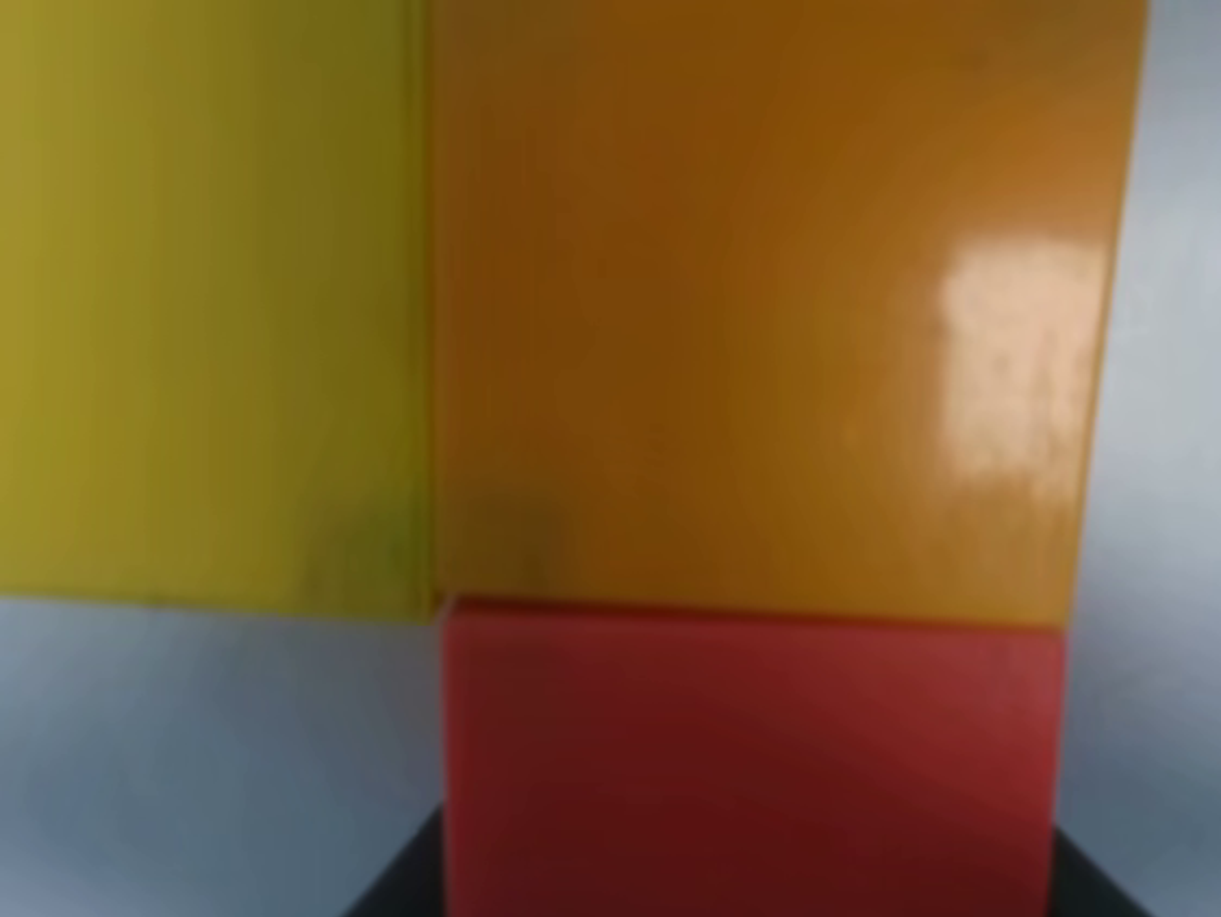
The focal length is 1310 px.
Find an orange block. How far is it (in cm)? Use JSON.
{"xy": [761, 305], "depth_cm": 7.3}
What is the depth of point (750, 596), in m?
0.077
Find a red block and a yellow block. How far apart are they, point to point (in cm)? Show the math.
Red block: pixel (750, 807), depth ≈ 7.8 cm
Yellow block: pixel (207, 285), depth ≈ 7.7 cm
Difference in the image plane ≈ 4.4 cm
Depth difference = 7.8 - 7.7 = 0.1 cm
Distance = √(difference in the image plane² + depth difference²) = √(4.4² + 0.1²) = 4.4 cm
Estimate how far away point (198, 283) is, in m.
0.077
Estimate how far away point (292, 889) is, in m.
0.132
